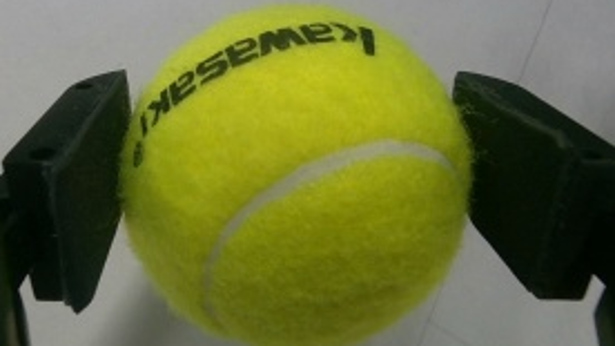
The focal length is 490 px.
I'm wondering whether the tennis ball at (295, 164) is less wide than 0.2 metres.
yes
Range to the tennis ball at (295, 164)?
77 millimetres or so.
